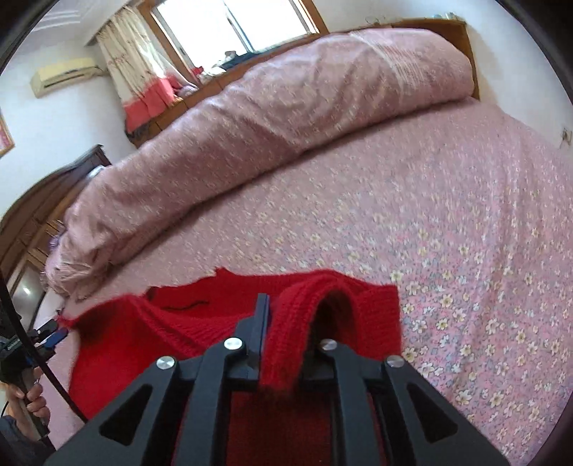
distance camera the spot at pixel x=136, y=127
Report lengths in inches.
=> 68.0 in.
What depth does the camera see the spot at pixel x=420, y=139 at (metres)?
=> 0.245 m.
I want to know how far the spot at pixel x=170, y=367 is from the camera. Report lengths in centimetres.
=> 6.3 cm.
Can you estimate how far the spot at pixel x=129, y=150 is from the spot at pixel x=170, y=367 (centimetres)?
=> 254.4 cm.
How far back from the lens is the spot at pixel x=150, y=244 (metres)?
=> 0.408 m.
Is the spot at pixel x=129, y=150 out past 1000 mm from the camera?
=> Yes.
